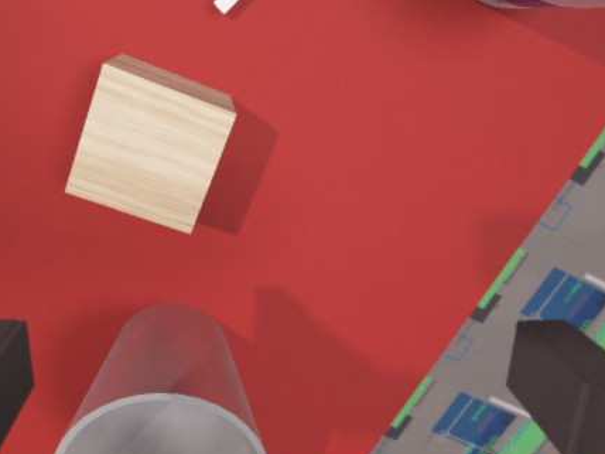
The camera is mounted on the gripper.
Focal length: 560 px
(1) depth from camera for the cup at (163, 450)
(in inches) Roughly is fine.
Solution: 11 inches.
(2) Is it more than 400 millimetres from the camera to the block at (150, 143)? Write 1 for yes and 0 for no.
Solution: 0
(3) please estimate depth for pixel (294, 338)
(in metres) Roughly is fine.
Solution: 0.32 metres.
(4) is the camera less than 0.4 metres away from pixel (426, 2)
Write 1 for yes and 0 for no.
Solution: 1
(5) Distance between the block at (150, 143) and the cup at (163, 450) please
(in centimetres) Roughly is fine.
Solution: 16 centimetres.
